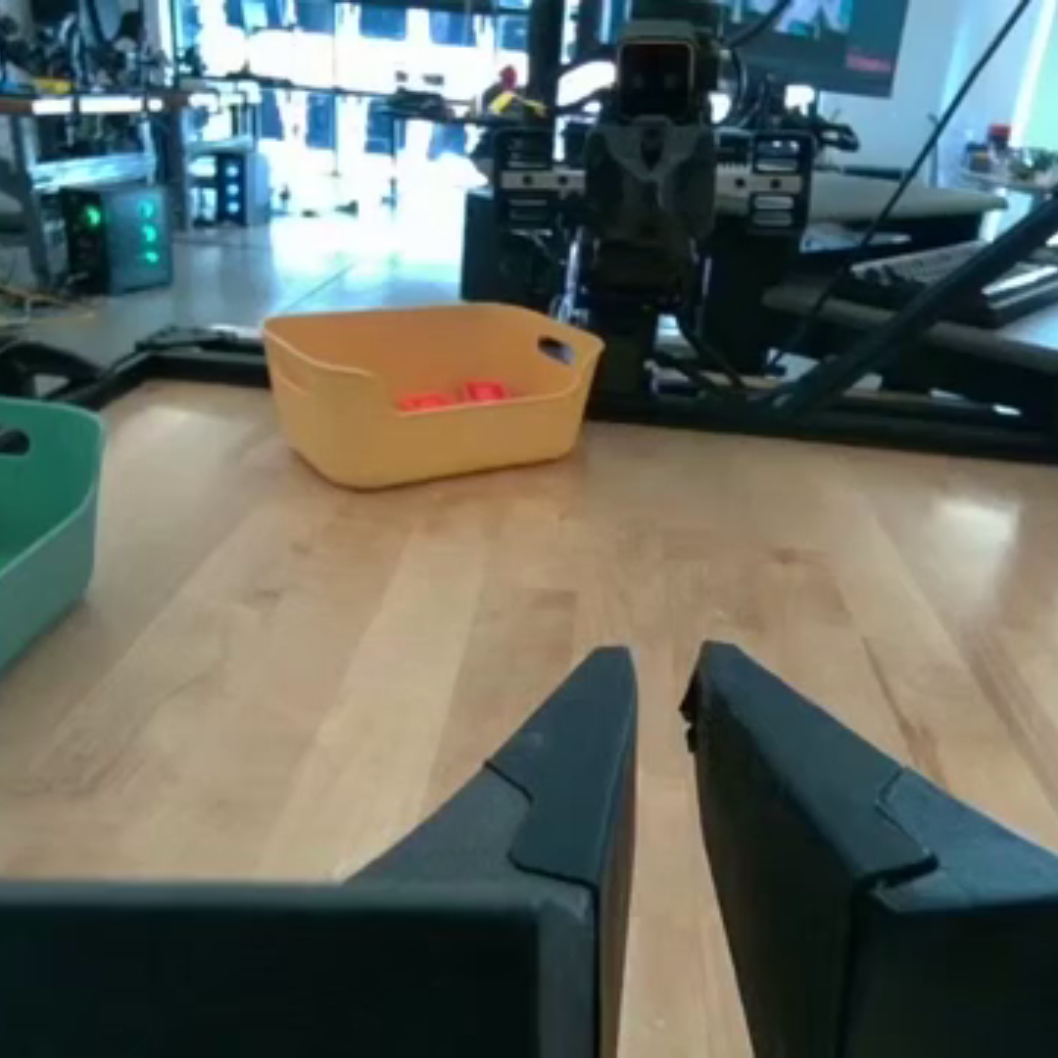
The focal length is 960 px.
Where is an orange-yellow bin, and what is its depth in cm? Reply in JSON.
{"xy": [501, 336], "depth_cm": 70.3}
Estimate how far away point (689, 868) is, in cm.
31.4
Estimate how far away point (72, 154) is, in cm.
446.5
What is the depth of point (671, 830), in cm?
33.0
